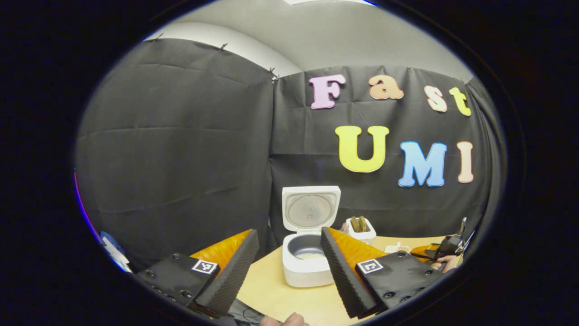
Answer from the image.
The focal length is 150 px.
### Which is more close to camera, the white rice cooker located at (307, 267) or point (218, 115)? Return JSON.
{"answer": "white rice cooker located at (307, 267)"}

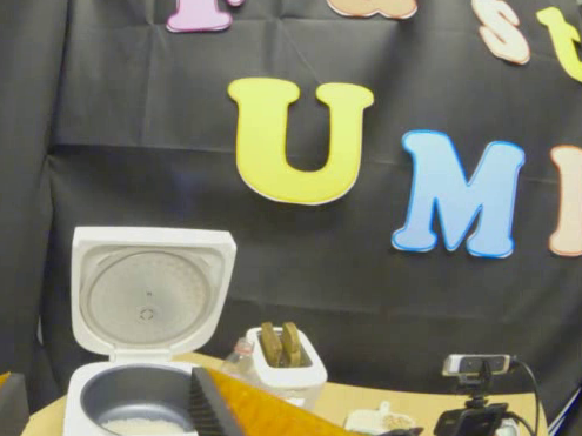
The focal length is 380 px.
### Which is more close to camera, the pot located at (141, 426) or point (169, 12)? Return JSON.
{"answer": "pot located at (141, 426)"}

